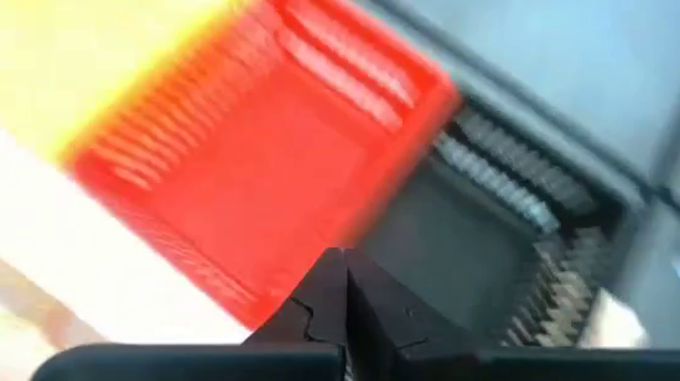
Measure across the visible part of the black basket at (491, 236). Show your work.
Real size ≈ 11.0 cm
Edge pixels: (414, 173), (594, 302)
Size in the image = √((594 − 414)² + (302 − 173)²) = 221 px
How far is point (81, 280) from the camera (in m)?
0.324
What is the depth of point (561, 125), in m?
1.422
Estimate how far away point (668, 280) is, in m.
1.282
